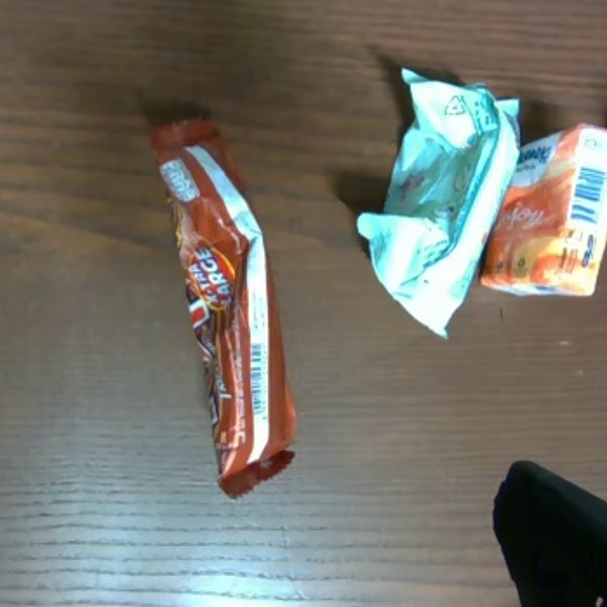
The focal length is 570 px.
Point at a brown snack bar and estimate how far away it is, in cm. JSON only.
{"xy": [230, 357], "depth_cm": 24.9}
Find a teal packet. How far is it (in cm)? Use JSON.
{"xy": [440, 200], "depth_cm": 25.3}
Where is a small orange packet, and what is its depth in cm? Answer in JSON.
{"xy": [555, 211], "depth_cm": 24.9}
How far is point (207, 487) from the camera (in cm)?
27.9
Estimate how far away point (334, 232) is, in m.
0.289
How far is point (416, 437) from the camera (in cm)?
29.0
